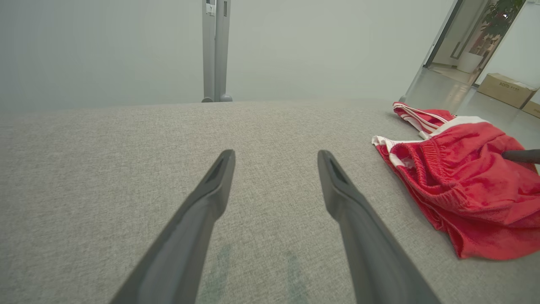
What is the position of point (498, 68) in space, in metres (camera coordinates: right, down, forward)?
(3.147, -1.103, 2.649)

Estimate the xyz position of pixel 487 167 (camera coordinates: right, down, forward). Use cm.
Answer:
(23.2, 2.1, 20.9)

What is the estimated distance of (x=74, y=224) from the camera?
0.129m

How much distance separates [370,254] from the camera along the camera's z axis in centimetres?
6.3

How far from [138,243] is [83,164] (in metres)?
0.096

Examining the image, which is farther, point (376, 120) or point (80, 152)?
point (376, 120)

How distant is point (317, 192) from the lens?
193mm

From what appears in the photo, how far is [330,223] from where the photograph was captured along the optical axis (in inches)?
6.62

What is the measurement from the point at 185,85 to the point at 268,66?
0.252 metres

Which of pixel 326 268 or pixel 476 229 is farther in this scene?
pixel 476 229

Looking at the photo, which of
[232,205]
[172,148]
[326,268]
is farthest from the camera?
[172,148]

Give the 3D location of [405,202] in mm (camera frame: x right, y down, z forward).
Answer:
(138, 56, 209)

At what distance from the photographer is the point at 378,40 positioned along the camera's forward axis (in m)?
0.745

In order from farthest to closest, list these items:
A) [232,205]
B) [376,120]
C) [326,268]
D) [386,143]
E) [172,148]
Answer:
[376,120], [386,143], [172,148], [232,205], [326,268]

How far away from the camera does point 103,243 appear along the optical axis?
124mm

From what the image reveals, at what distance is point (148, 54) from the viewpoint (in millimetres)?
476

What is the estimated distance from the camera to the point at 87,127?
0.214 m

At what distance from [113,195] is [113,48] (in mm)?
446

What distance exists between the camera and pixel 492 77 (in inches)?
101.90

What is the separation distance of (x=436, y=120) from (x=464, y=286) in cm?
27.8

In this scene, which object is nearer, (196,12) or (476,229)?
(476,229)

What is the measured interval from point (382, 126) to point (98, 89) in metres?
0.615

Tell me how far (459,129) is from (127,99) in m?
0.660
